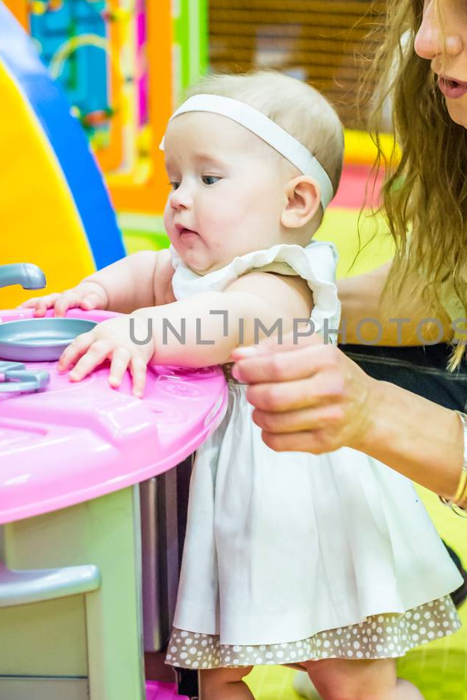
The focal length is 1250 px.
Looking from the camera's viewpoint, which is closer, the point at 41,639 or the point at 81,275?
the point at 41,639

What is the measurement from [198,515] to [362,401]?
0.22 meters

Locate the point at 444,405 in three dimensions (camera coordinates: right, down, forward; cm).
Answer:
(24, 6, 140)

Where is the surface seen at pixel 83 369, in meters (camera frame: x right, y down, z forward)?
(-0.11, 0.01, 0.91)

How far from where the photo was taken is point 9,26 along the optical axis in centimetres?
178

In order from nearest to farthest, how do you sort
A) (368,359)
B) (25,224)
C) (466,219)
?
1. (466,219)
2. (368,359)
3. (25,224)

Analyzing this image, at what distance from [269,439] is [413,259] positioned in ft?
1.44

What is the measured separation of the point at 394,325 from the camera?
1407mm

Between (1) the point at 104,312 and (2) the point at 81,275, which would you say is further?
(2) the point at 81,275

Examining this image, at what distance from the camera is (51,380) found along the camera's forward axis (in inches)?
36.2

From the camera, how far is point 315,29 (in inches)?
168

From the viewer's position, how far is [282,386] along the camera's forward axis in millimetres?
849

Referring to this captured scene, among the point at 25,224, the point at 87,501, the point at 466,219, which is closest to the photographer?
the point at 87,501

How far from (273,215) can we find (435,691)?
0.59 m

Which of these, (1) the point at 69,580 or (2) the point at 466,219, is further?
(2) the point at 466,219

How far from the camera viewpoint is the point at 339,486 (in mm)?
1063

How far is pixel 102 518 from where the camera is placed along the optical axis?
31.8 inches

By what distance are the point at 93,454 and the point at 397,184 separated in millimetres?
573

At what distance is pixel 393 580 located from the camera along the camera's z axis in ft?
3.43

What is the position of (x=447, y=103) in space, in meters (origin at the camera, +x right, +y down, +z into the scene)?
(0.18, -0.21, 1.05)

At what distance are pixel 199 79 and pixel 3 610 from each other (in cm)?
55

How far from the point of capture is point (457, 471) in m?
0.95

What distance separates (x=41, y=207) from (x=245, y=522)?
2.55ft
